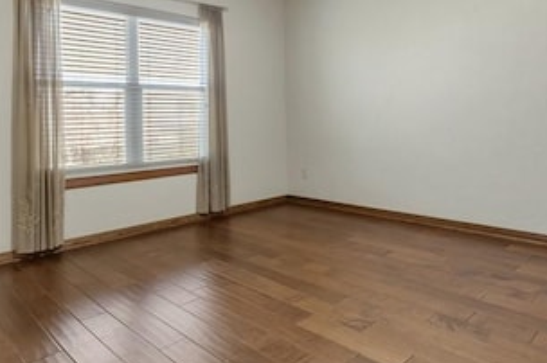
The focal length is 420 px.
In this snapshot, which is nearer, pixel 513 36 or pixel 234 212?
pixel 513 36

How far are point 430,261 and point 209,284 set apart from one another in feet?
4.69

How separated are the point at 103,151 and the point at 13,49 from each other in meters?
1.01

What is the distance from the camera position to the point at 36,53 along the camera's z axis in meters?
3.67

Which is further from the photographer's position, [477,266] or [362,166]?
[362,166]

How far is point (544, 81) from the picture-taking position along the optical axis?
2641 mm

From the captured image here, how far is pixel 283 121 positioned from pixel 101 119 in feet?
6.26

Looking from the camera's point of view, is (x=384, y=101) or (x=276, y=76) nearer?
(x=384, y=101)

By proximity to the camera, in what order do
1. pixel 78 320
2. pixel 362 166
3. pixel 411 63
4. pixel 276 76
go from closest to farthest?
pixel 78 320
pixel 411 63
pixel 362 166
pixel 276 76

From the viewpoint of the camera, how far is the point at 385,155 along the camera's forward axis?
4050mm

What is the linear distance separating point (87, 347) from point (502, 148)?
2830 millimetres

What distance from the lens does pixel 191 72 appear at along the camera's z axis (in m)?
4.55

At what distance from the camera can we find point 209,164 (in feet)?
15.2

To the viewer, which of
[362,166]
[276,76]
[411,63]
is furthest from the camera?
[276,76]

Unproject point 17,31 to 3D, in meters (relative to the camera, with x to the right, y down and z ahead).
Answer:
(-1.79, -1.15, 3.61)

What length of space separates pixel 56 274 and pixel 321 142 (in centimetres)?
255

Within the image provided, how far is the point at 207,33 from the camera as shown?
4.47m

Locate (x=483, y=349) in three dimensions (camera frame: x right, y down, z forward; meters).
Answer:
(0.90, 0.72, 1.75)

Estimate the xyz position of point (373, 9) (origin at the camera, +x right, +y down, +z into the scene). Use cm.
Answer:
(100, -172, 395)

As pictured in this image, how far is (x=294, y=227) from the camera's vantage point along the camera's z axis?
410 centimetres

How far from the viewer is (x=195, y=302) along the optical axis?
105 inches

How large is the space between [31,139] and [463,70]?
3.36 m

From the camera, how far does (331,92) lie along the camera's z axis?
4573 millimetres
